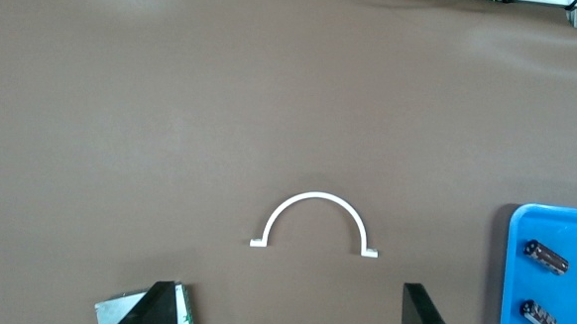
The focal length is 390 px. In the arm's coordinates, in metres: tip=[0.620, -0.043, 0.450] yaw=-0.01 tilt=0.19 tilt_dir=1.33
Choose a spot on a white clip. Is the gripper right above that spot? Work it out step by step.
White clip: at (256, 243)
Spot straight below the gripper: (296, 225)
Gap right in the image ≈ -0.062 m
Gap up in the image ≈ -0.024 m
Image right, in the arm's axes = (cos(yaw), sin(yaw)) = (cos(-0.01), sin(-0.01)) = (1.000, -0.010)
Image up, in the arm's axes = (-sin(yaw), cos(yaw)) = (0.010, 1.000)
Move = gap right × image right + gap up × image up = -0.062 × (1.000, -0.010) + (-0.024) × (0.010, 1.000) = (-0.062, -0.023) m
Goal = tip + move = (0.620, -0.043) + (-0.062, -0.023) = (0.558, -0.066) m
Distance to move = √((-0.062)² + (-0.023)²) = 0.066 m
Lined up (within 0.02 m)? 0.066 ≥ 0.02, so no
